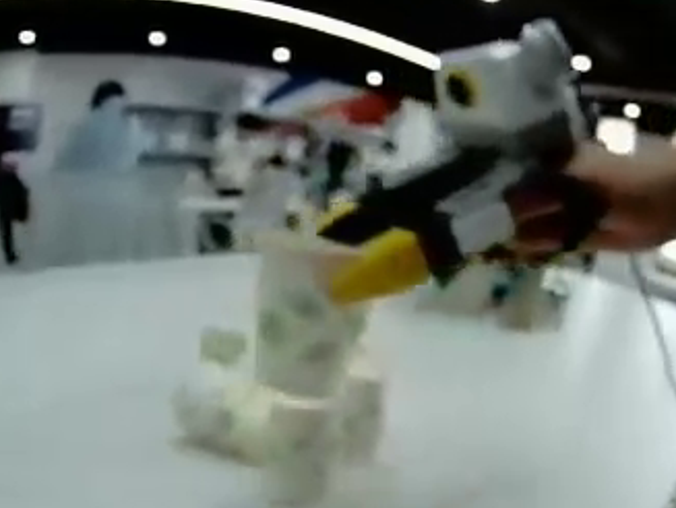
Guess how far the round white table at (11, 438) is from the lens. (Unit: m) Just the number.
=> 0.31
Guess how far point (244, 232) is from the lens. (Unit: m) Just the number.
=> 2.95
Guess how far point (524, 11) is from the lens. (Unit: m) Just the number.
=> 3.42
Guess how far point (149, 252) is from the lens. (Unit: m) Just the number.
=> 1.16
